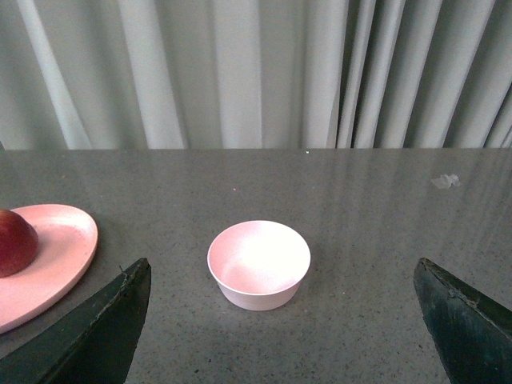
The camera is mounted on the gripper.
Suppose you drive the end effector forward by 40 centimetres. Would you still come up short of the plate at <55, 256>? No
How far does the arm still need to advance before the fingertips are even with the bowl at <259, 265>? [cm] Digits only. 24.5
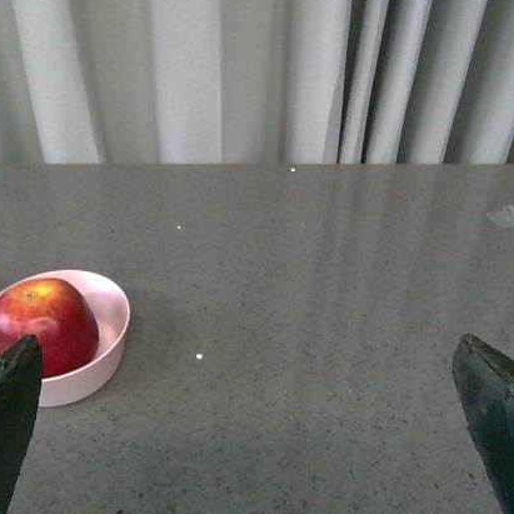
Suppose you drive the end effector forward by 32 centimetres. Would you still come up short of the bowl at <98, 373>? No
